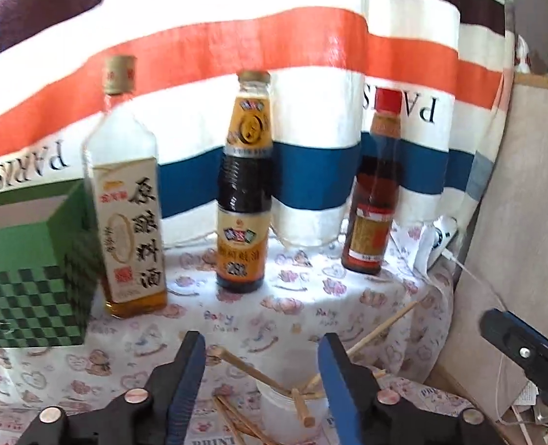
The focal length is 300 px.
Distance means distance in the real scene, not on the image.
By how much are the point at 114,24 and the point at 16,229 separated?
209 millimetres

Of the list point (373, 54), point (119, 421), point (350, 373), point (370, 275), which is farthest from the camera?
point (370, 275)

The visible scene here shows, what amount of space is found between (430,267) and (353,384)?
0.419 meters

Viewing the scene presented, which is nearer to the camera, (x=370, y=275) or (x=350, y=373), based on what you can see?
(x=350, y=373)

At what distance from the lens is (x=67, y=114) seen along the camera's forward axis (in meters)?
0.249

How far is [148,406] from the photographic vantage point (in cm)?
6.6

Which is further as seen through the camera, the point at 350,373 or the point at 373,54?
the point at 373,54

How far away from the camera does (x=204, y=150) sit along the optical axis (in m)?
0.311

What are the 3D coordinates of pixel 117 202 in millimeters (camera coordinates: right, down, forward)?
(-136, -21, 237)

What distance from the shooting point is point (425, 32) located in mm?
288

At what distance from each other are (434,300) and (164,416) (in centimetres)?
46.9

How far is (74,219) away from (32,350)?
6.22 inches

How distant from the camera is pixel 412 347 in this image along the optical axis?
47.0 centimetres

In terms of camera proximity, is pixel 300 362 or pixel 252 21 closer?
pixel 252 21

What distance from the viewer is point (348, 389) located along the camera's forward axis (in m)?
0.080

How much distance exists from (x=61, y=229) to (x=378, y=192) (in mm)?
362

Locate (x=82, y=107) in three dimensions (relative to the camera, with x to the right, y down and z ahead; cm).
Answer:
(-19.1, -12.5, 24.6)

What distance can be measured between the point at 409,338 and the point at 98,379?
47.2cm

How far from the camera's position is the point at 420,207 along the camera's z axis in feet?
1.249

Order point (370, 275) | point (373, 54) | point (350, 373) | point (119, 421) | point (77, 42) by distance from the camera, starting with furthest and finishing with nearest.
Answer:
point (370, 275), point (373, 54), point (77, 42), point (350, 373), point (119, 421)

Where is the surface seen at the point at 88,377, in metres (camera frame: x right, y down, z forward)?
(-0.212, 0.170, 0.260)

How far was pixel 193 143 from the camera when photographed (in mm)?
302

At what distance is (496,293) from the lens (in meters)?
0.349
